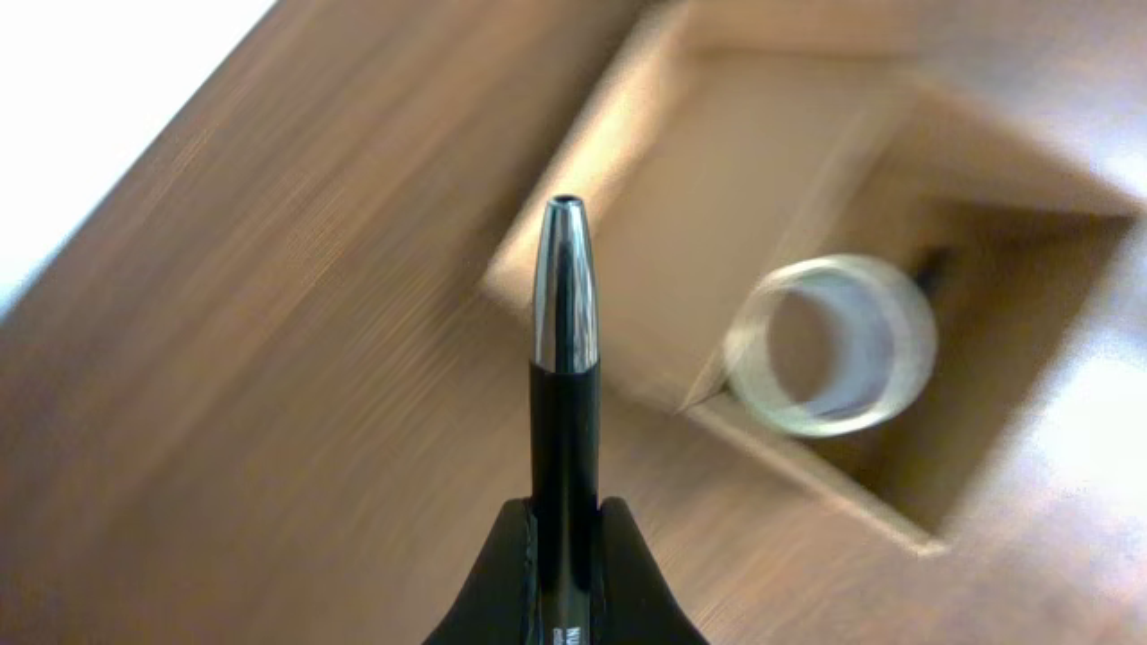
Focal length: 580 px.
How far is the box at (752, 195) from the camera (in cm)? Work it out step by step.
Actual size ≈ 28.5 cm
Edges: (592, 100), (1042, 367)
Apparent size = √((1042 − 592)² + (367 − 100)²) = 523 px
Distance = focal length × actual size ÷ apparent size = 580 × 28.5 ÷ 523 = 31.6 cm
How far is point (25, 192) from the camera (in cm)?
34.6
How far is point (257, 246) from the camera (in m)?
0.382
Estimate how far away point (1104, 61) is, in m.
0.363
